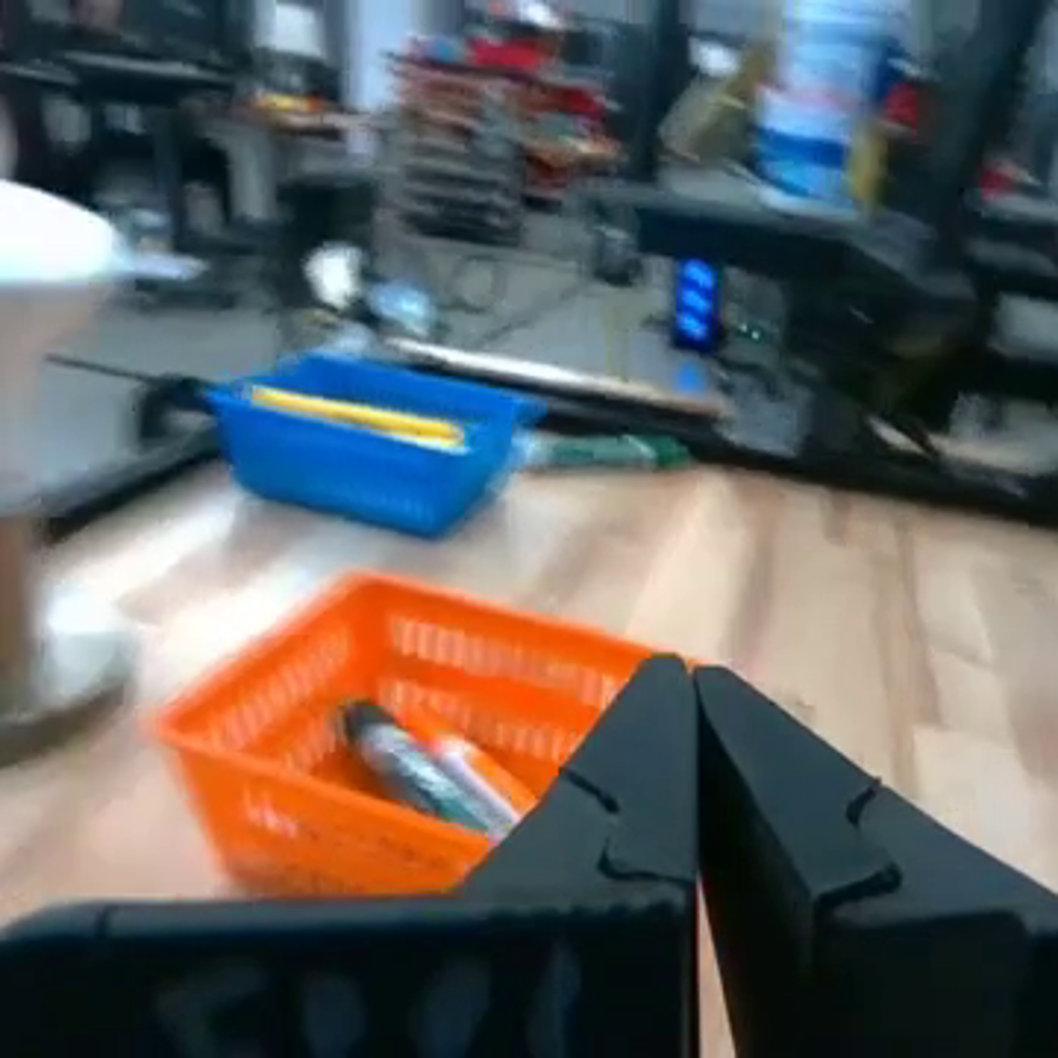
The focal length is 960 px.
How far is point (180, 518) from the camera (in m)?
0.49
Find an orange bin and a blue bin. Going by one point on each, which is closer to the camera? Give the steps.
Orange bin: pixel (401, 645), depth ~ 34.2 cm
Blue bin: pixel (333, 468), depth ~ 50.0 cm
Comparison: 34.2 < 50.0
Closer: orange bin
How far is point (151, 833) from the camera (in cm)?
29.0
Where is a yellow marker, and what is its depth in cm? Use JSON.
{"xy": [307, 407], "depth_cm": 53.7}
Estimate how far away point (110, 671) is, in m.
0.34
